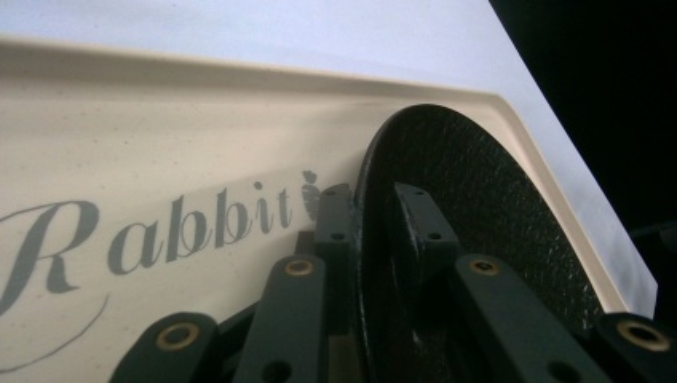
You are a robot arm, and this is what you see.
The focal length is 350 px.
the plate near (487, 216) or the spot at pixel (125, 141) farther away - the plate near (487, 216)
range to the tray near (160, 118) - 4 inches
closer to camera (the spot at pixel (657, 307) vs the spot at pixel (404, 219)) - the spot at pixel (404, 219)
distance from camera to the spot at pixel (176, 232) - 4 inches
depth reading for the spot at pixel (419, 29) - 11 inches
